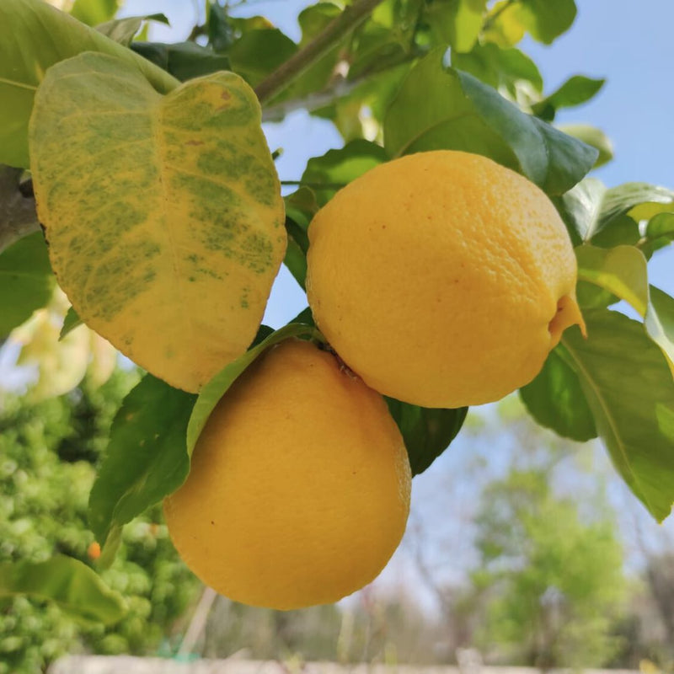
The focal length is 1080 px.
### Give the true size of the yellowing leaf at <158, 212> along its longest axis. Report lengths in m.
0.094 metres, roughly.

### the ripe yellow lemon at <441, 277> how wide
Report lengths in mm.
I'd put it at 74 millimetres.

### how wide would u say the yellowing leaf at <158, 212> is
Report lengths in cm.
Around 6.7 centimetres across.

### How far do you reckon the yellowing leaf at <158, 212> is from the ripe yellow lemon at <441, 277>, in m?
Close to 0.081 metres.

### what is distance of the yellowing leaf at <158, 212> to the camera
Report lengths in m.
0.301 metres.

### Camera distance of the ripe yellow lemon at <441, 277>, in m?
That's 0.308 metres.

